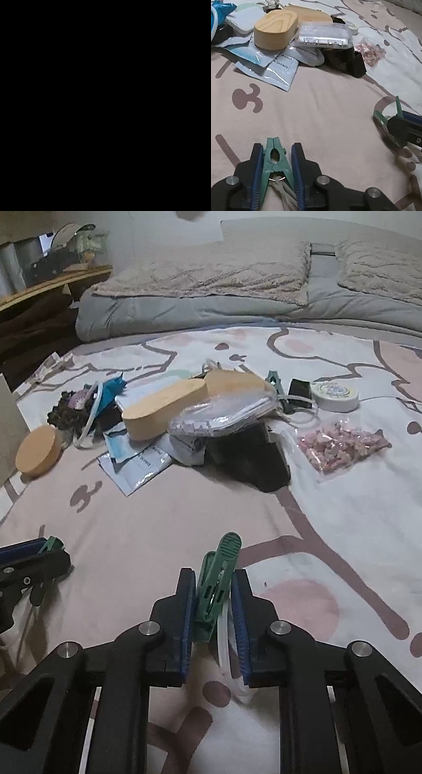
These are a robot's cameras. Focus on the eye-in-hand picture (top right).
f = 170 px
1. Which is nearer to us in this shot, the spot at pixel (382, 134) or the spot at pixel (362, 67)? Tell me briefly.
The spot at pixel (382, 134), by the look of it.
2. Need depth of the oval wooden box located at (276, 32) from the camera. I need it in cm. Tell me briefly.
Somewhere near 17.0 cm.
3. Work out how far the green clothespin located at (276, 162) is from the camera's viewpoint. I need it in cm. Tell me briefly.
Depth: 11.7 cm.
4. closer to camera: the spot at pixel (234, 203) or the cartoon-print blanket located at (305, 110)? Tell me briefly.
The spot at pixel (234, 203) sits closer.
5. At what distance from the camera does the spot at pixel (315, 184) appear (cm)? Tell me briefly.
I'd estimate 7.9 cm.
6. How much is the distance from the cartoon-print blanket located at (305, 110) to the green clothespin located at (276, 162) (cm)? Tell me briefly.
I'd say 6.1 cm.
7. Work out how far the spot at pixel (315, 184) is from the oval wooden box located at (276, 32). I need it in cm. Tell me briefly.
About 15.7 cm, straight-line.
